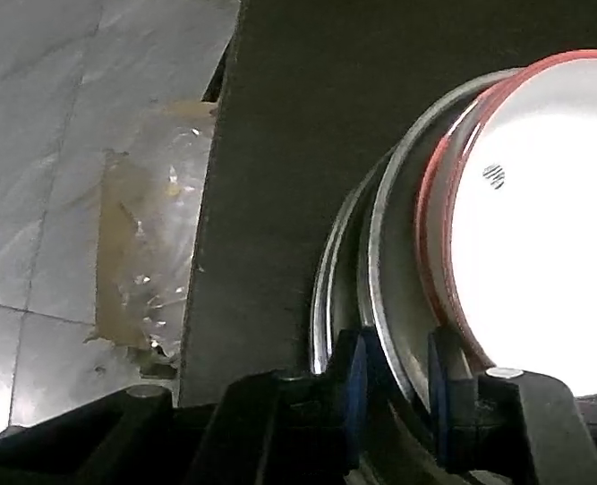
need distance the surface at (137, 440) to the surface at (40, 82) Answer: Straight-line distance, the surface at (137, 440) to the surface at (40, 82): 1043 millimeters.
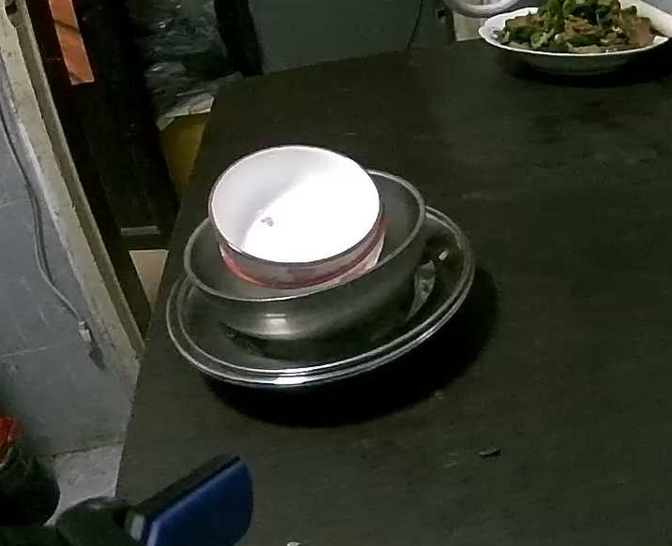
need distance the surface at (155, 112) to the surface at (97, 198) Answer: Straight-line distance, the surface at (155, 112) to the surface at (97, 198): 737 millimeters.
